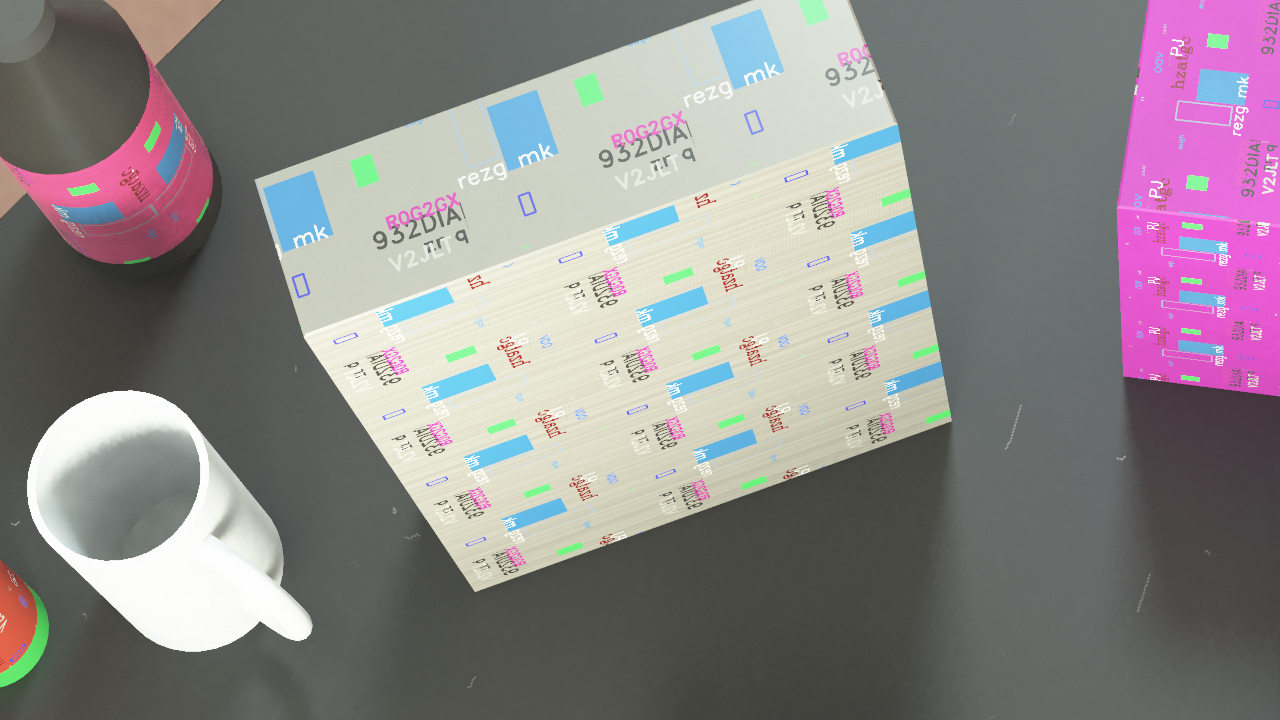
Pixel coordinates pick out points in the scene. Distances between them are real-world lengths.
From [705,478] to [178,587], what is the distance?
193mm

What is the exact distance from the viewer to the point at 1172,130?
1.168m

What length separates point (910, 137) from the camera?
1363 millimetres

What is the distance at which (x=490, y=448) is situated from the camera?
119.7cm

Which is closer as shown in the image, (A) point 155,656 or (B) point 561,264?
(B) point 561,264

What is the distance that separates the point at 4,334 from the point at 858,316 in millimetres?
374

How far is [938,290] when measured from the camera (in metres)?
1.341

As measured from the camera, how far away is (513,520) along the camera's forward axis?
49.95 inches

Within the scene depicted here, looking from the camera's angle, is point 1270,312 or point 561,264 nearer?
point 561,264

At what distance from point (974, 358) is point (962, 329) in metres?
0.012

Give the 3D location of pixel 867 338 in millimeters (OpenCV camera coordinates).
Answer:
(77, -7, 1216)

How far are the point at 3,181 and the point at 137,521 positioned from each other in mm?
663

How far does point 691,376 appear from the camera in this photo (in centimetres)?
119.6

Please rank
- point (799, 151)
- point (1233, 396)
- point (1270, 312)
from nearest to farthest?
point (799, 151), point (1270, 312), point (1233, 396)

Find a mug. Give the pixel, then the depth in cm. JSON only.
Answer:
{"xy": [136, 501], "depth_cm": 133.9}

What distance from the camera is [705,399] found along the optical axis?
122.0 cm

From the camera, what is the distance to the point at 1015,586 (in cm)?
129.9

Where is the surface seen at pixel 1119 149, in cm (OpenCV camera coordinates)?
(18.1, -7.9, 135.0)
